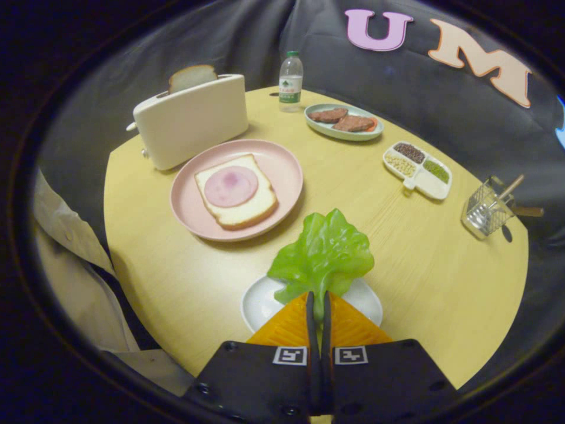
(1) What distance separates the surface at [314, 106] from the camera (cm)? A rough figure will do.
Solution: approximately 44 centimeters
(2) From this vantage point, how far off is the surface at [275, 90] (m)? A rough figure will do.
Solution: approximately 0.62 meters
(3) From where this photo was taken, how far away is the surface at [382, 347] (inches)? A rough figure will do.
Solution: approximately 2 inches
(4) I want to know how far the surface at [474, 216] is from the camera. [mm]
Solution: approximately 221 millimeters
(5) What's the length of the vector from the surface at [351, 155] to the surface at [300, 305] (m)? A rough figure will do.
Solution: approximately 0.34 meters
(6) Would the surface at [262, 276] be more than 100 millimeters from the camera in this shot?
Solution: yes
